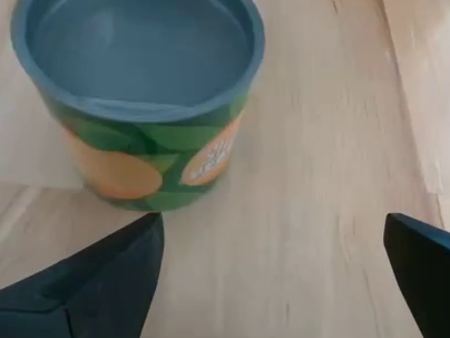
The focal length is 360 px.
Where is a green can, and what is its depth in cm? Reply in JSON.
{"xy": [138, 31], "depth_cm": 11.0}
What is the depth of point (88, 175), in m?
0.118
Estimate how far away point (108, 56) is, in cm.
10.5
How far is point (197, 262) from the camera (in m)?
0.125
